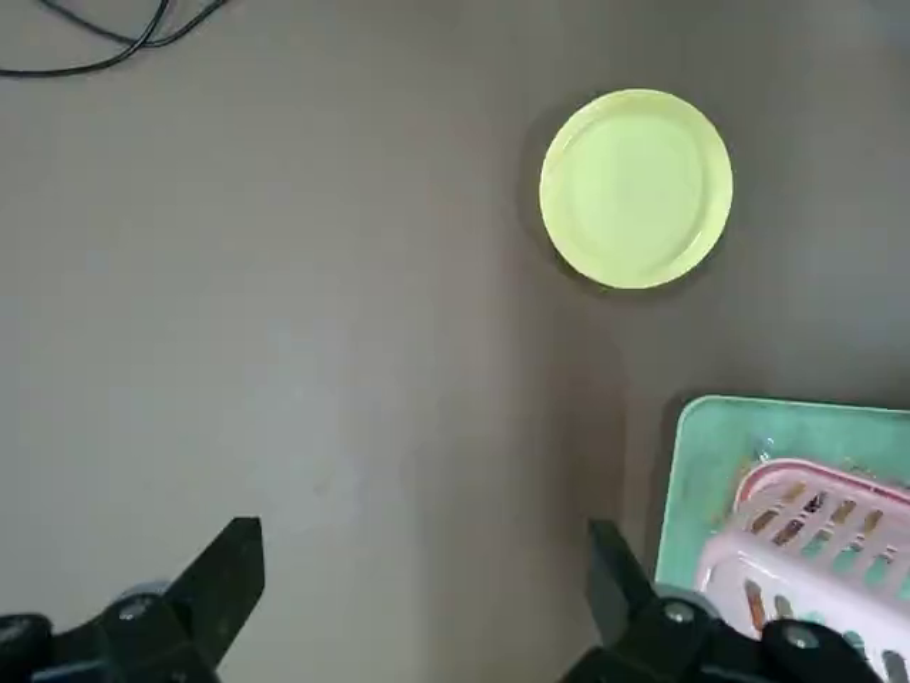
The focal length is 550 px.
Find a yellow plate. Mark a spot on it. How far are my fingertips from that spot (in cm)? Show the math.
Where the fingertips would meet: pixel (428, 528), depth ≈ 15.6 cm
Yellow plate: pixel (637, 188), depth ≈ 53.8 cm
Ahead = object depth - fingertip depth = 53.8 - 15.6 = 38.2 cm
Right of the fingertips ≈ 18.5 cm
Down from the fingertips ≈ -20.8 cm
Straight-line distance = √(ahead² + right² + down²) = √(38.2² + 18.5² + (-20.8)²) = 47.3 cm
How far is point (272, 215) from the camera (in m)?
0.54
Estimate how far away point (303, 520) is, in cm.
58.0
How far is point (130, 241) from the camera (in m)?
0.54
